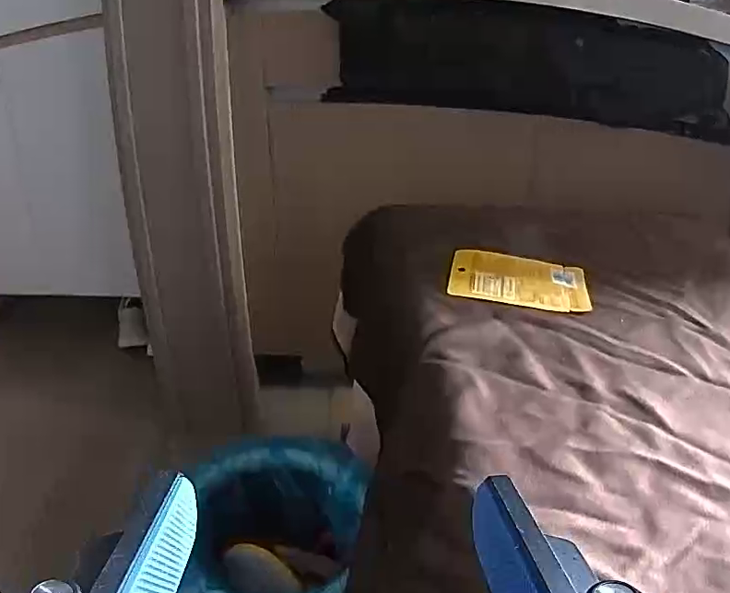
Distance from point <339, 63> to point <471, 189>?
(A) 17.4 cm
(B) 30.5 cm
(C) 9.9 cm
B
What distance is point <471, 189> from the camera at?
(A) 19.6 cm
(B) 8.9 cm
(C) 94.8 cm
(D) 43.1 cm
C
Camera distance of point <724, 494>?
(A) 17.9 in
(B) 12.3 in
B
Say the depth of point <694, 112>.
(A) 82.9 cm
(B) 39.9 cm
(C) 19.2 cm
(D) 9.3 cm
A
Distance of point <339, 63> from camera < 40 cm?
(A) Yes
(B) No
B
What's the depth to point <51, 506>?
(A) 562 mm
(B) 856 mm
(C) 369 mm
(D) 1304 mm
B
